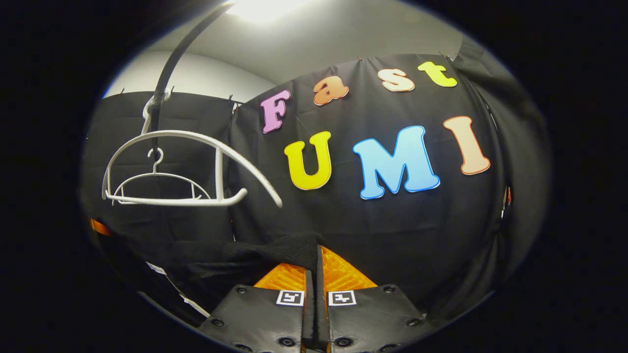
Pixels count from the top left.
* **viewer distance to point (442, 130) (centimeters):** 52
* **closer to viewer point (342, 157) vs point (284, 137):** point (342, 157)
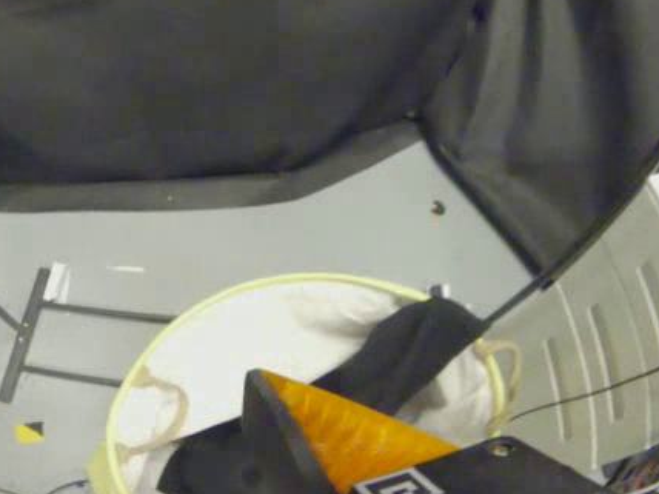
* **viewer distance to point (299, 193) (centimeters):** 123
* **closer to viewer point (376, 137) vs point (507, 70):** point (507, 70)
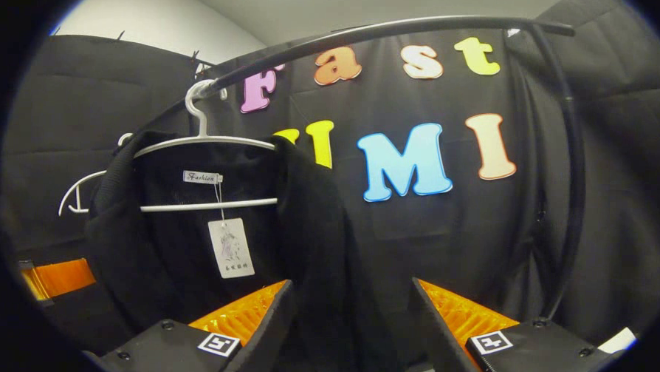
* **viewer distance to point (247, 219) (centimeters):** 34
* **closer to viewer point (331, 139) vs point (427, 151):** point (427, 151)
